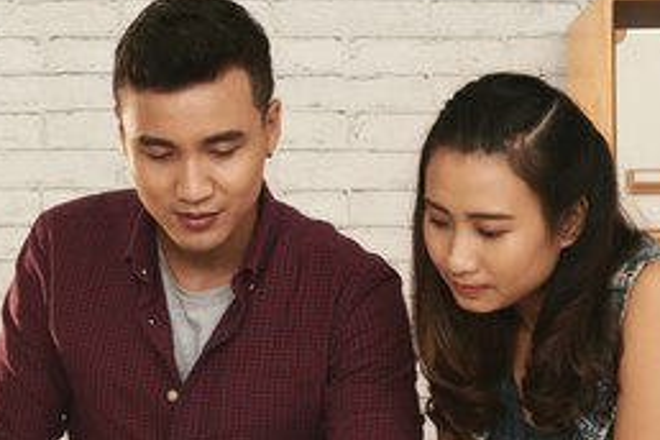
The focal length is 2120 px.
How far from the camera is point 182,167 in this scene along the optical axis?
253 centimetres

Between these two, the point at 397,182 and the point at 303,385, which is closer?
the point at 303,385

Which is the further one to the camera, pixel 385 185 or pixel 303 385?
pixel 385 185

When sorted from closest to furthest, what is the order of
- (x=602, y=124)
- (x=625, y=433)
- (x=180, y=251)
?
(x=625, y=433) < (x=180, y=251) < (x=602, y=124)

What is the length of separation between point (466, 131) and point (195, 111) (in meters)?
0.35

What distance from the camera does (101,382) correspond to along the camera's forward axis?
105 inches

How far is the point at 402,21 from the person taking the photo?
155 inches

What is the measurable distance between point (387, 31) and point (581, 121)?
1.54m

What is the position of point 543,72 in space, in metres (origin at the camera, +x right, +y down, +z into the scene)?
(0.39, -0.27, 3.95)

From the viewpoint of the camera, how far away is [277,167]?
3916 millimetres

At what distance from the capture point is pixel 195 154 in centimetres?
252

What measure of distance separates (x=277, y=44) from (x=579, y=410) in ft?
5.70

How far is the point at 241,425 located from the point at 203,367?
3.4 inches

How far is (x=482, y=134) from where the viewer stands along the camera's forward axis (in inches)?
92.6

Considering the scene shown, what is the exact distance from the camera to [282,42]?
3.92m

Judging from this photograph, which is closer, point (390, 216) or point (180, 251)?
point (180, 251)

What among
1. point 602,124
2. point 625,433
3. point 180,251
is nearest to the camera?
point 625,433

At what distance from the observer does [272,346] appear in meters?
2.63

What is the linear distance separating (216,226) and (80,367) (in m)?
0.28

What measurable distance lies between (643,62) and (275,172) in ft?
2.35

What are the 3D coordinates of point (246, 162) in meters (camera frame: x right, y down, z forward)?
(-0.10, -0.07, 2.57)

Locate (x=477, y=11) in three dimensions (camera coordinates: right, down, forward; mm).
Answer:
(271, -385, 3934)

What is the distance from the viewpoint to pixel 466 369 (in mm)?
2400
